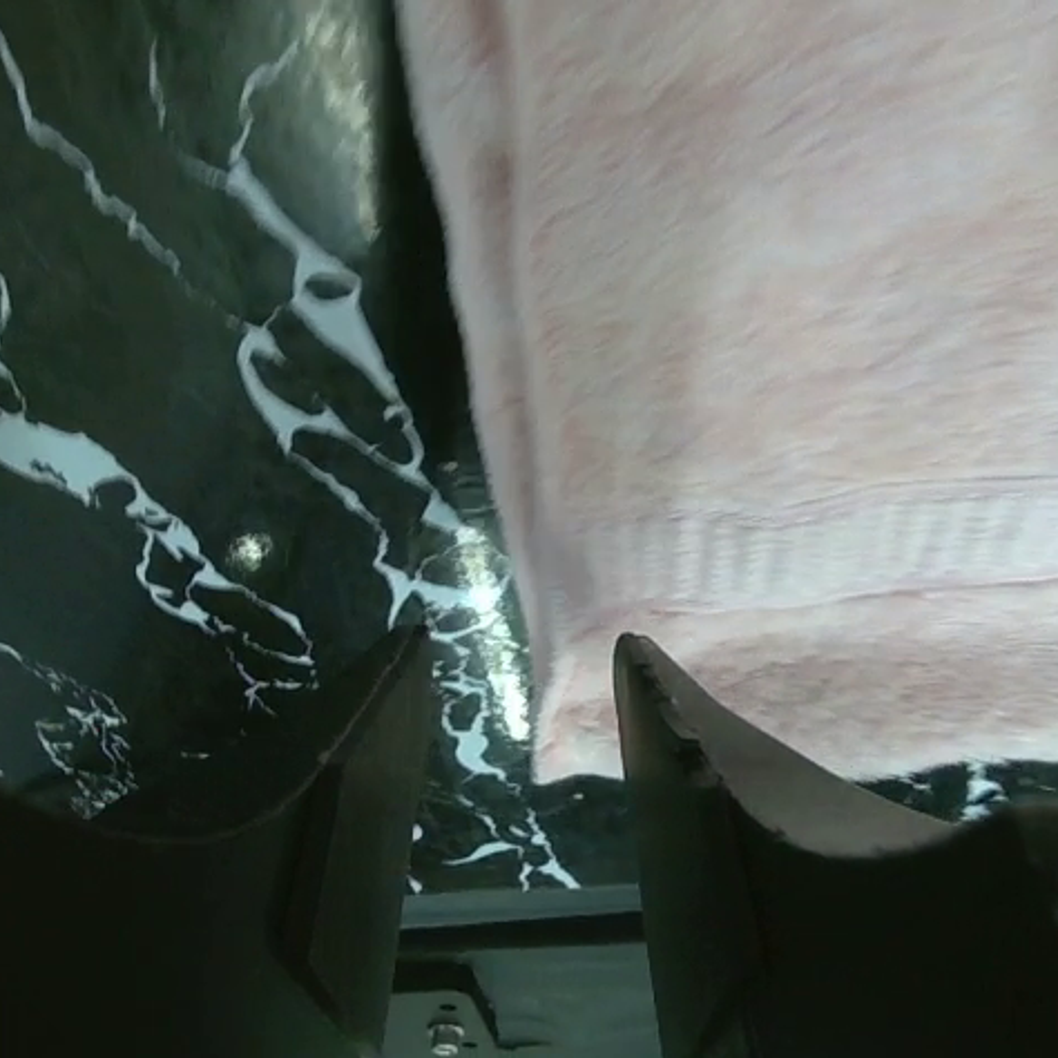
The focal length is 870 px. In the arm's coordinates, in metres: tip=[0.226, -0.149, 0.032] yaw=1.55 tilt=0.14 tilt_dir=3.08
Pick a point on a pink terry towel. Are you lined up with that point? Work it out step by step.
Pink terry towel: at (849, 295)
Where the gripper would land: (522, 574)
Offset right in the picture ≈ 0.048 m
Offset up in the picture ≈ 0.058 m
Picture right, in the arm's axes = (cos(yaw), sin(yaw)) = (cos(1.55), sin(1.55)) = (0.021, 1.000)
Picture up, in the arm's axes = (-sin(yaw), cos(yaw)) = (-1.000, 0.021)
Move = offset right × picture right + offset up × picture up = 0.048 × (0.021, 1.000) + 0.058 × (-1.000, 0.021) = (-0.057, 0.049) m
Target = tip + move = (0.226, -0.149) + (-0.057, 0.049) = (0.169, -0.100) m
Distance to move = √((-0.057)² + 0.049²) = 0.075 m
Lined up (within 0.02 m)? 0.075 ≥ 0.02, so no
